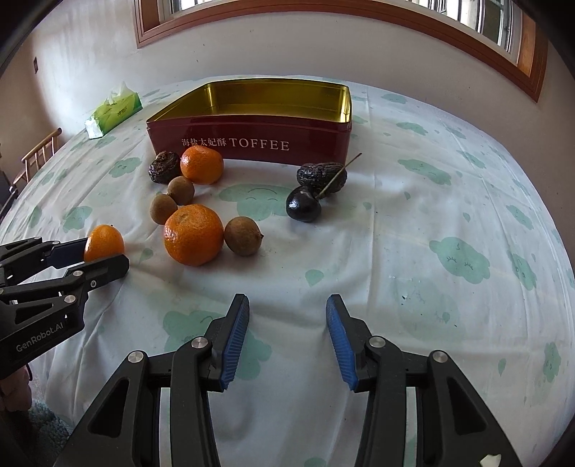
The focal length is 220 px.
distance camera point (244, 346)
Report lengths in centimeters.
I'd say 11.3 centimeters.

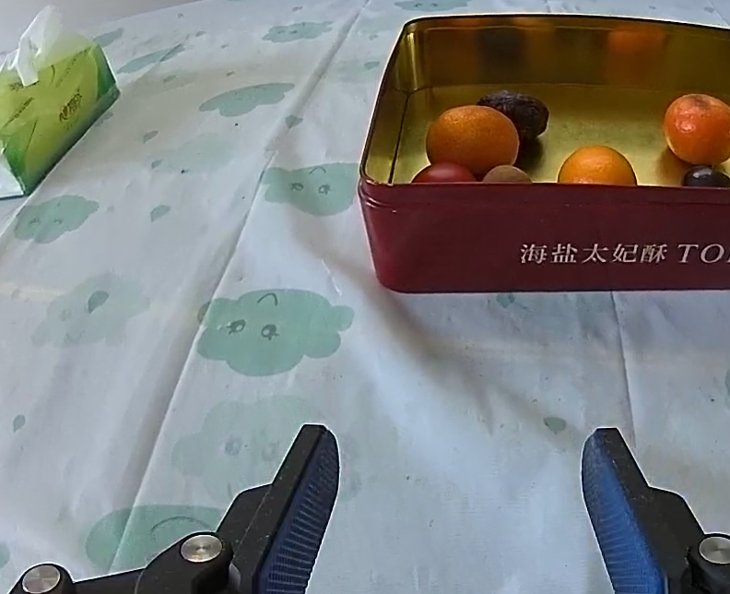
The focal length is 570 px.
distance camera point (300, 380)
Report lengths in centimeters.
I'd say 20.7 centimeters.

